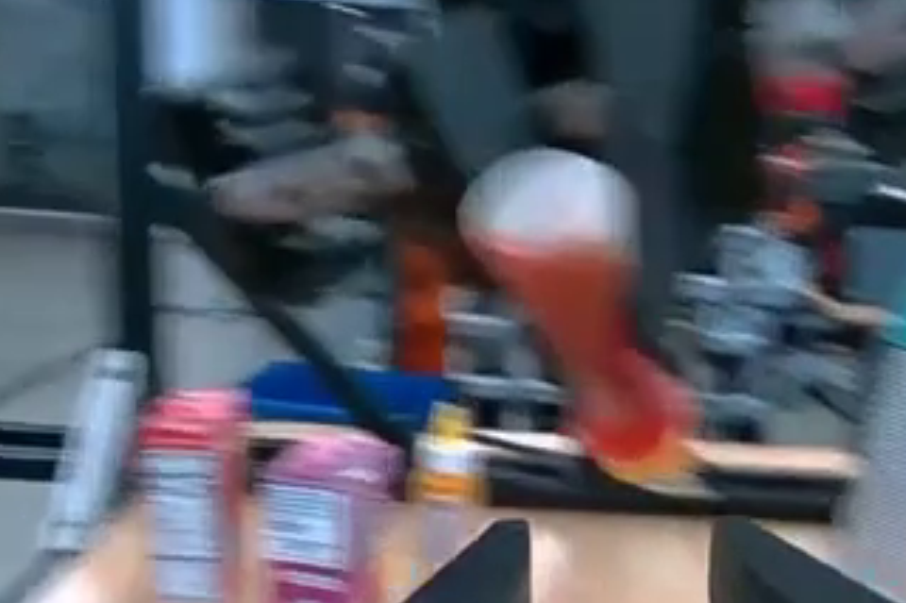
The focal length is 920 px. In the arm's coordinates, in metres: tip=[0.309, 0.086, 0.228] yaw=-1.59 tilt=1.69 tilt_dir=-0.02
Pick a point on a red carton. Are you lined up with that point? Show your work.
Red carton: pixel (193, 434)
Spot straight below the gripper: below the image
Gap right in the image ≈ -0.186 m
Gap up in the image ≈ 0.374 m
Image right, in the arm's axes = (cos(yaw), sin(yaw)) = (cos(-1.59), sin(-1.59)) = (-0.019, -1.000)
Image up, in the arm's axes = (-sin(yaw), cos(yaw)) = (1.000, -0.019)
Move = gap right · image right + gap up · image up = -0.186 · (-0.019, -1.000) + 0.374 · (1.000, -0.019) = (0.378, 0.179) m
Target = tip + move = (0.309, 0.086) + (0.378, 0.179) = (0.687, 0.265) m
Distance to move = √(0.378² + 0.179²) = 0.418 m
Lined up (within 0.02 m)? 0.418 ≥ 0.02, so no
